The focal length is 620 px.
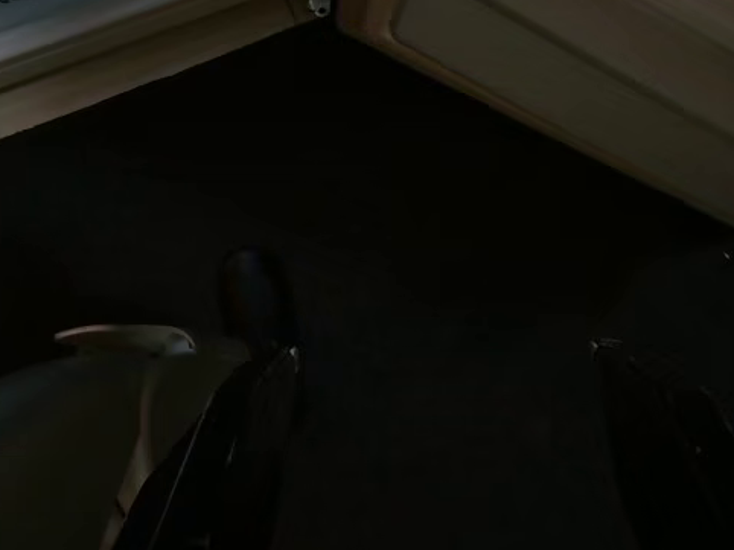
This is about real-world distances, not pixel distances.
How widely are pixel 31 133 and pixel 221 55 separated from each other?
8.30 inches

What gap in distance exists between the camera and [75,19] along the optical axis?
1.814ft

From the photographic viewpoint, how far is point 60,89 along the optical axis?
2.062ft

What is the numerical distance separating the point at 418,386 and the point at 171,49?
44.0 cm

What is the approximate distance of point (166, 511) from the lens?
7.3 cm

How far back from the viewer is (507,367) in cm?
68.2

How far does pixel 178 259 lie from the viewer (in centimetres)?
65.2

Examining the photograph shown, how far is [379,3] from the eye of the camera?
1.614 ft

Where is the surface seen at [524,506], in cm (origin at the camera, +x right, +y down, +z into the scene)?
(17.5, 25.6, 68.4)

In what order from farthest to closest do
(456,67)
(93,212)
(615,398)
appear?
1. (93,212)
2. (456,67)
3. (615,398)

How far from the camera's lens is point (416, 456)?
2.205 feet

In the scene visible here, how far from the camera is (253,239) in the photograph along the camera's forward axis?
0.658 m

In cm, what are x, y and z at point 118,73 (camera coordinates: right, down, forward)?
(-25.6, -20.7, 63.8)

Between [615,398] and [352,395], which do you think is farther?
[352,395]

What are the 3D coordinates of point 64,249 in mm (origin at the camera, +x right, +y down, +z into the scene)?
(-311, -27, 647)

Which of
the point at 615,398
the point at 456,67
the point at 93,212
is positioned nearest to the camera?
the point at 615,398

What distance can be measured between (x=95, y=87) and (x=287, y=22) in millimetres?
210

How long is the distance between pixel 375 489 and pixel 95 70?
0.523m

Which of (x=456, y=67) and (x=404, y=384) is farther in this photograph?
(x=404, y=384)

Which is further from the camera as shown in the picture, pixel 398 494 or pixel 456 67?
pixel 398 494

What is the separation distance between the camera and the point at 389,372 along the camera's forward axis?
0.669 meters

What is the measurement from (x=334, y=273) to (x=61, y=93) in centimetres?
33.1

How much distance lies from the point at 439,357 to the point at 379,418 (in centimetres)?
9.1
